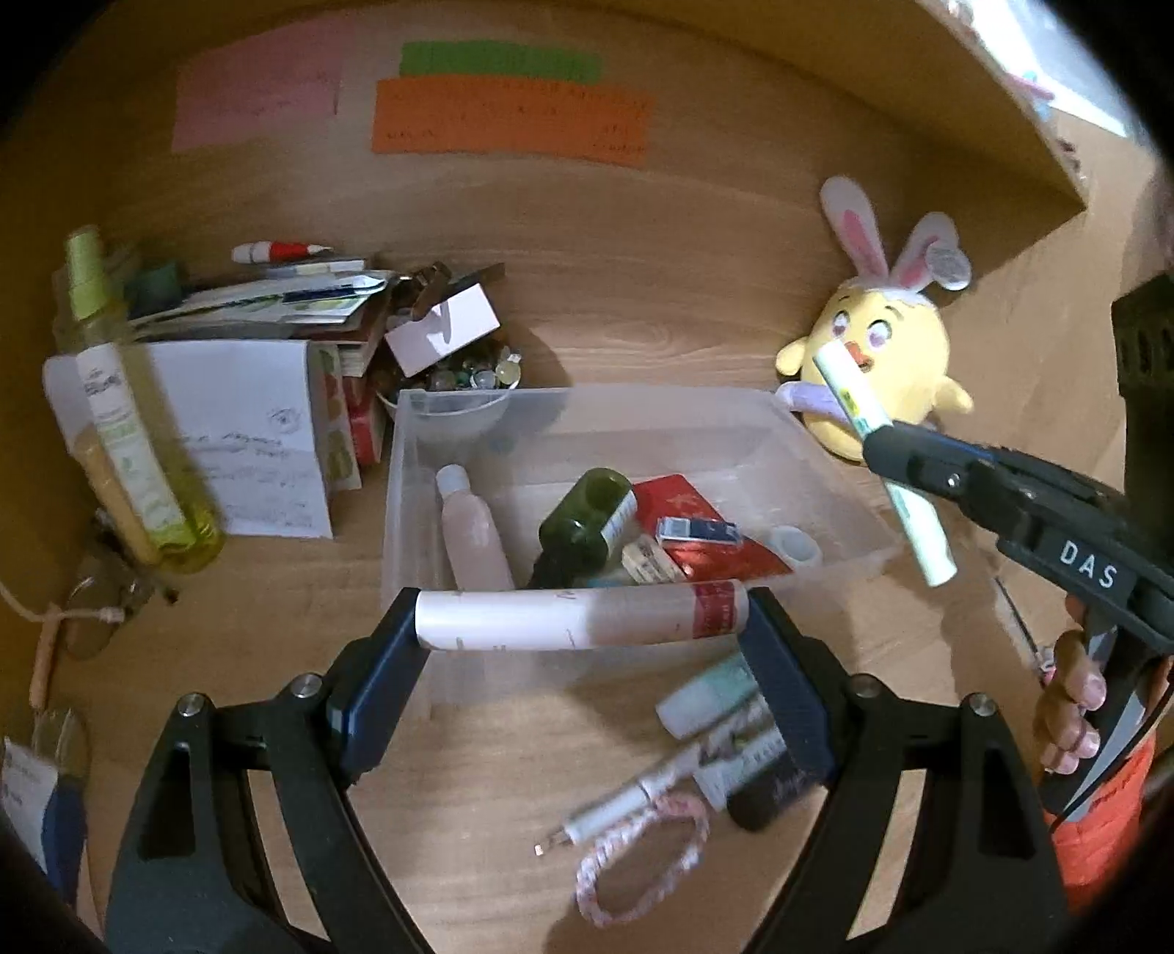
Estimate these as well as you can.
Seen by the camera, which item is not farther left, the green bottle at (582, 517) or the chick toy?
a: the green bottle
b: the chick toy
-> b
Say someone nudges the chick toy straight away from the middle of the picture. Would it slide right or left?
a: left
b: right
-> b
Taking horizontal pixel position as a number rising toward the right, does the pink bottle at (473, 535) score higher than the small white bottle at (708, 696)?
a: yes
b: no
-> b
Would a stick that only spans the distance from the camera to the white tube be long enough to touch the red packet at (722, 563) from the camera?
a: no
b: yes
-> a
